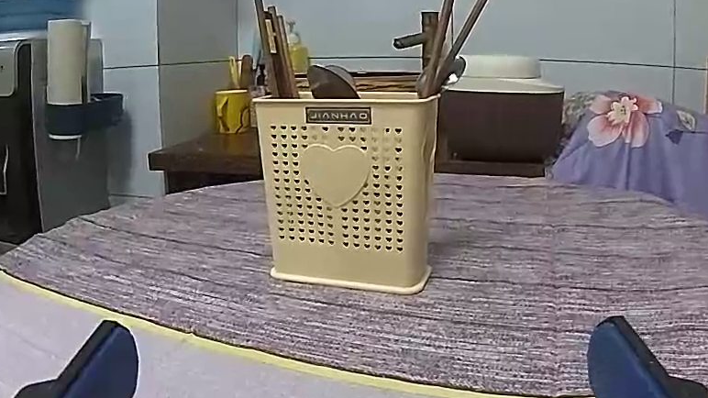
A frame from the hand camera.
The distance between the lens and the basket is 434 mm.
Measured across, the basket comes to 134 mm.
